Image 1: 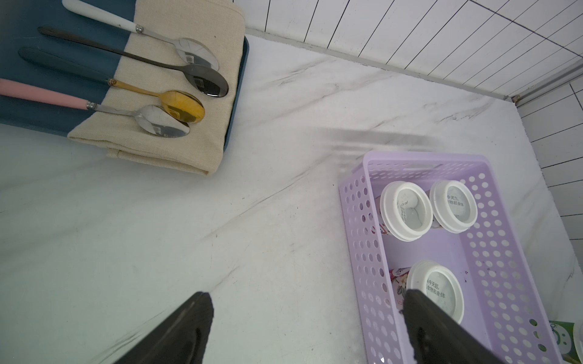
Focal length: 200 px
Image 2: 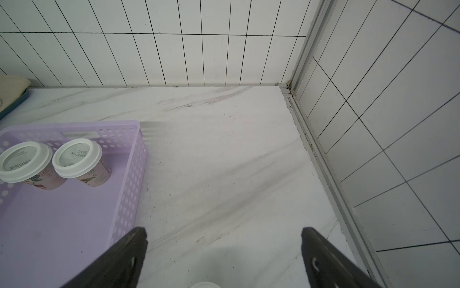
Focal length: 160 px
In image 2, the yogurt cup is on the left.
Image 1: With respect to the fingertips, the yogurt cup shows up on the right side of the frame.
